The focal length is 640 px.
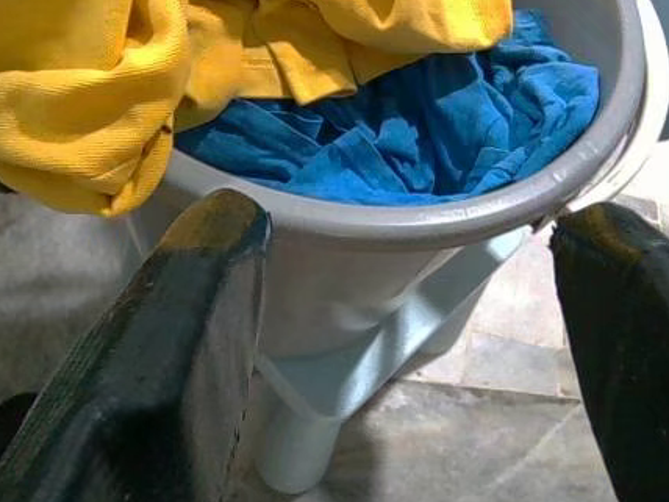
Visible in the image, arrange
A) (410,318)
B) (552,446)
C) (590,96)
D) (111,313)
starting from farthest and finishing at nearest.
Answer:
(552,446), (410,318), (590,96), (111,313)

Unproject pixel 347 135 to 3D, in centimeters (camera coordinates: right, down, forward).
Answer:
(0.7, -5.8, 31.9)

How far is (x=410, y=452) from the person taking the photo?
798mm

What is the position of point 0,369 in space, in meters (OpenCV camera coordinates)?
(-0.385, 0.136, 0.762)

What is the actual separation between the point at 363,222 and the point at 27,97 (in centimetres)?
11.3

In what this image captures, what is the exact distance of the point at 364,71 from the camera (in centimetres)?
32.0

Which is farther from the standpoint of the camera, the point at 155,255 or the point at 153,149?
the point at 153,149

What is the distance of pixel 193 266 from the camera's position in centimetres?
7.5

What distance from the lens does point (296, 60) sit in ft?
0.97

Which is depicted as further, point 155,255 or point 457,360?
point 457,360

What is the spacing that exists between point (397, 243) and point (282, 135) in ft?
0.32

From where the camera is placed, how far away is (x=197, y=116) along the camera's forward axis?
0.921 ft

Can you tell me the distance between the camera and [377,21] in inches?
11.20

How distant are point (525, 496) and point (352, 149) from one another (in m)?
0.64

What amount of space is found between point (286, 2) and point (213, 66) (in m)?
0.05

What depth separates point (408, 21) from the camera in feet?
0.93

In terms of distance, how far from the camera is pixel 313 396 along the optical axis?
1.804ft

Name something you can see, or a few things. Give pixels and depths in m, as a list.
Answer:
- basin wall (383, 238): 0.228 m
